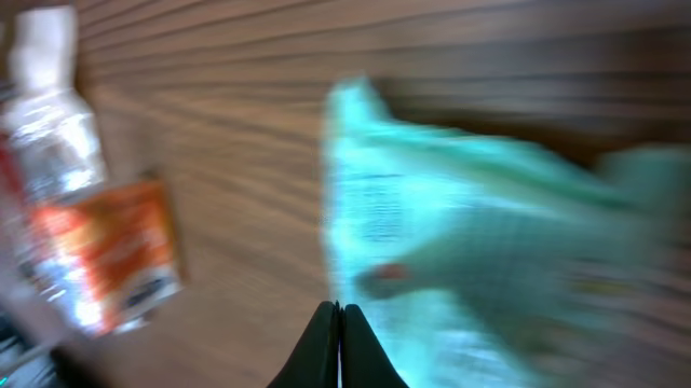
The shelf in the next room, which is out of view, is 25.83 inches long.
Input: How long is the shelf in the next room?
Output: The shelf in the next room is 25.83 inches long.
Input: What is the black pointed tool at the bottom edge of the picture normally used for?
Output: It looks like the tip of a gripper, which is used for grasping and picking things up.
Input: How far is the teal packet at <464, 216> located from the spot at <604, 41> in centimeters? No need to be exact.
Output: 5 centimeters
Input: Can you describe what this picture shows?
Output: A blurry view of a brown wooden surface with a crumpled teal packet or wrapper on the right, an orange packet and a clear, shiny item on the left, and a black pointed tip at the bottom.
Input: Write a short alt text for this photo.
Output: Blurry close-up of crumpled items on a wooden surface
